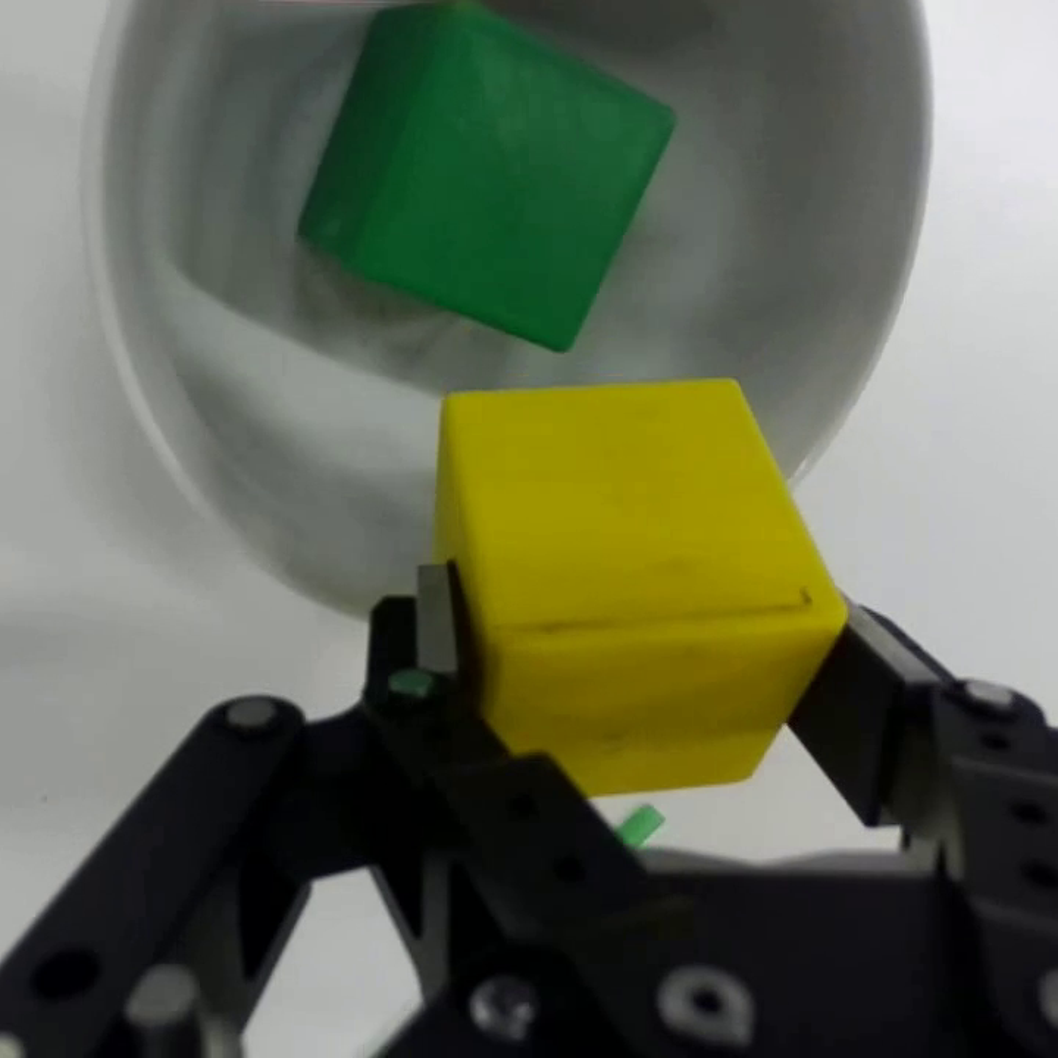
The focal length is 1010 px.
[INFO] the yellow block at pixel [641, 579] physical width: 52 millimeters.
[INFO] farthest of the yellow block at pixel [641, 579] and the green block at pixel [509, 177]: The green block.
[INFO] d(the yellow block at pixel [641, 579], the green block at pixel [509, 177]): 84 millimeters.
